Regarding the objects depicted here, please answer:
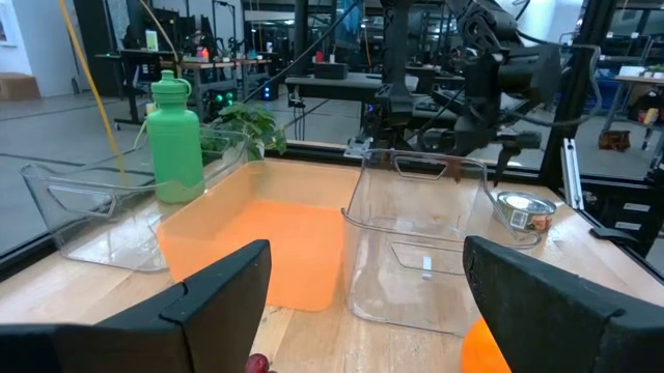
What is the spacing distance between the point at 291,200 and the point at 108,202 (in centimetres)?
26.6

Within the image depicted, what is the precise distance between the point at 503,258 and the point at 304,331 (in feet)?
0.842

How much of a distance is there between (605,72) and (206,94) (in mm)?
4236

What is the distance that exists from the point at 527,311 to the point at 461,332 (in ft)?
0.894

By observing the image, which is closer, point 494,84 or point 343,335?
point 343,335

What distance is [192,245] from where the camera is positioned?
31.7 centimetres

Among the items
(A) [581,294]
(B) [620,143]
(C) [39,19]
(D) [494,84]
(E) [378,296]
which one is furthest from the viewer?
(C) [39,19]

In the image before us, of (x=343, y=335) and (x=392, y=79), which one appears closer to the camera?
(x=343, y=335)

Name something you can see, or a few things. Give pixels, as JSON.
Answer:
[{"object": "orange mat", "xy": [301, 254]}, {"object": "clear bin", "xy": [425, 254]}]

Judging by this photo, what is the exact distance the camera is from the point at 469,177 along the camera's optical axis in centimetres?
47.1

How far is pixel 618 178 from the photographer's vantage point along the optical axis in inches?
28.30

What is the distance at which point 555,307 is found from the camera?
67 millimetres

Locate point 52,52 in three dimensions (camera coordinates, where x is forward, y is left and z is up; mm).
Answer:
(4216, 3580, 1751)

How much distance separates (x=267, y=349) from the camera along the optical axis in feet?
0.935

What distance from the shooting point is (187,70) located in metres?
3.189

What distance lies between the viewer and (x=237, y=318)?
0.079 meters

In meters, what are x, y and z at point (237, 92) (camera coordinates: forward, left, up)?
(3.487, 1.017, 1.016)

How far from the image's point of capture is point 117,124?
3530 millimetres
